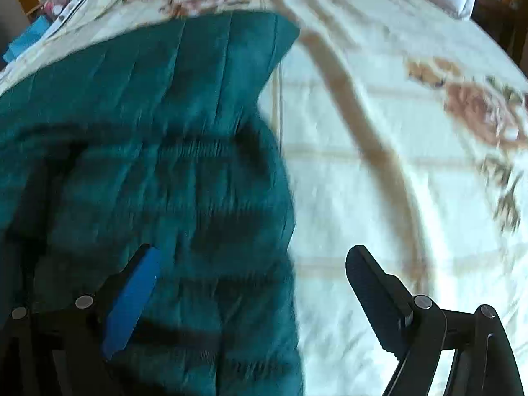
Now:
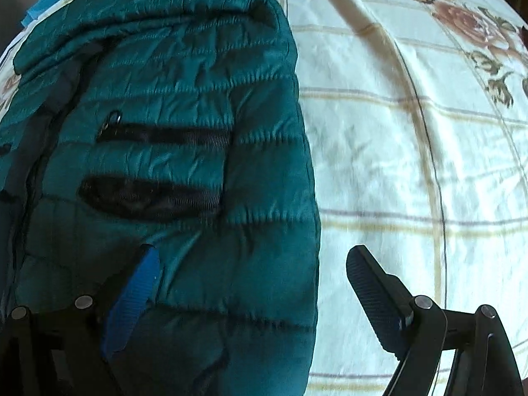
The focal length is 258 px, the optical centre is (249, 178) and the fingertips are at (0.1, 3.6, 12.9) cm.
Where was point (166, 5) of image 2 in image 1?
[133, 122]
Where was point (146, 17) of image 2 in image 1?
[112, 129]
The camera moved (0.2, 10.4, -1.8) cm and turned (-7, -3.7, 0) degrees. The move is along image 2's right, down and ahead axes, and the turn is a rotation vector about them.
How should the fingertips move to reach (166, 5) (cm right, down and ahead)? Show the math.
Match in image 1: (133, 122)
Lens distortion: too large to triangulate
Depth ≈ 20.8 cm
Right of the camera ≈ -8.3 cm
Down from the camera ≈ -17.5 cm
From the fingertips = (right, down, depth) - fingertips = (-8.3, -17.5, 20.8) - (0.1, 3.6, 12.9) = (-8.4, -21.1, 7.9) cm
Is that point where the fingertips would close? no
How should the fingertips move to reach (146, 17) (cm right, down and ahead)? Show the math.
Match in image 1: (112, 129)
Lens distortion: too large to triangulate
Depth ≈ 22.0 cm
Right of the camera ≈ -10.9 cm
Down from the camera ≈ -17.2 cm
From the fingertips = (right, down, depth) - fingertips = (-10.9, -17.2, 22.0) - (0.1, 3.6, 12.9) = (-11.0, -20.8, 9.1) cm
Is that point where the fingertips would close? no
